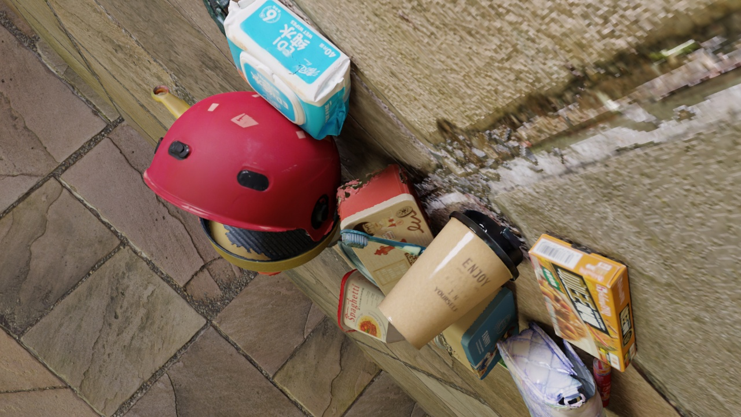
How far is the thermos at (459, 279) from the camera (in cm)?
53.7
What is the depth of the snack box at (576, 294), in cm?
48.3
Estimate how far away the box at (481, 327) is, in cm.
66.3
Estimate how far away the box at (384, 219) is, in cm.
61.8
